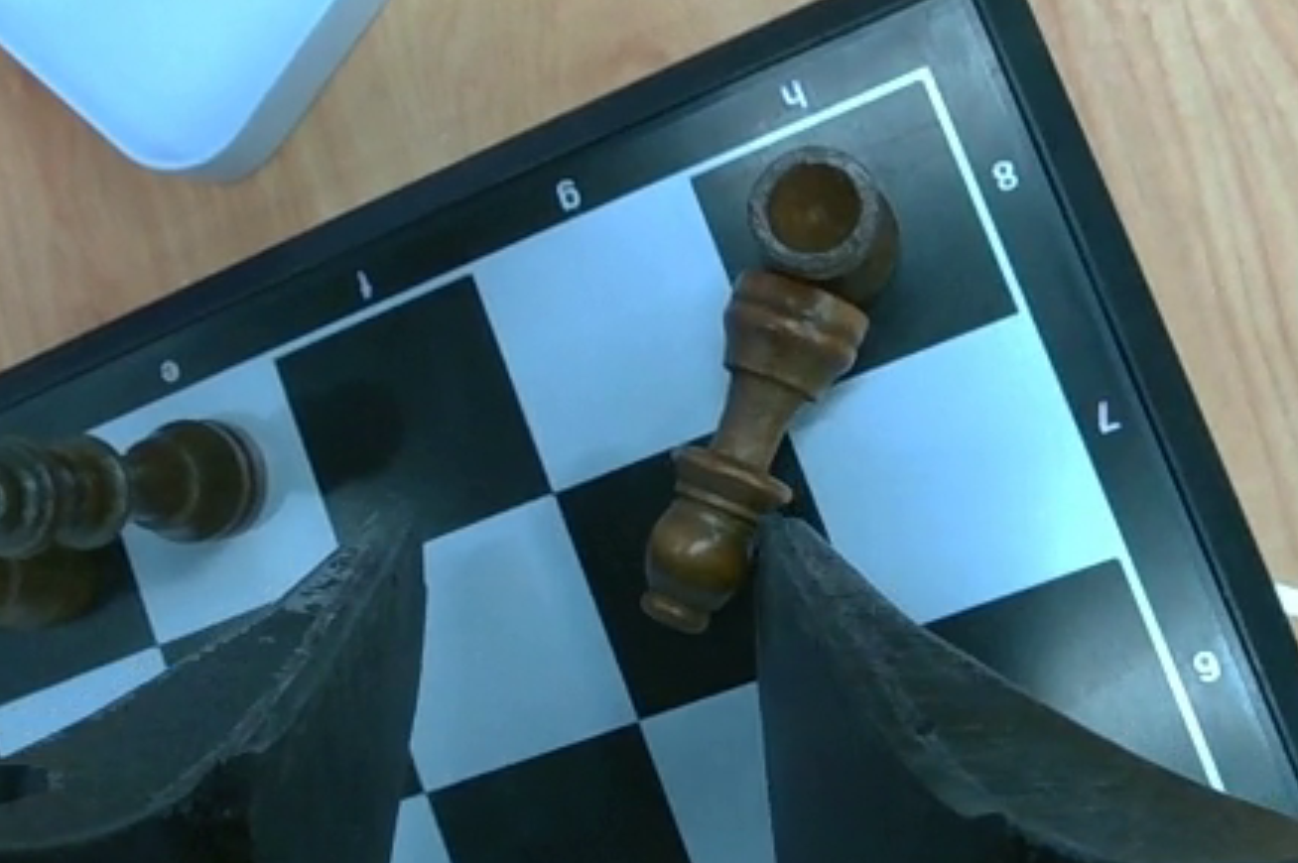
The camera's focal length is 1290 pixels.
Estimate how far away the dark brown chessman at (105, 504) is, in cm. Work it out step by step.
True size: about 1.2 cm
Edges: (100, 442), (109, 543)
Apparent size = sqrt((109 - 100)^2 + (543 - 442)^2) = 101 px
Distance from the camera = focal length * true size / apparent size = 1290 * 1.2 / 101 = 15.3 cm
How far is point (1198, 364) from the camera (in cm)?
16.7
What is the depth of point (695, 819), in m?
0.166
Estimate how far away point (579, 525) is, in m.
0.170
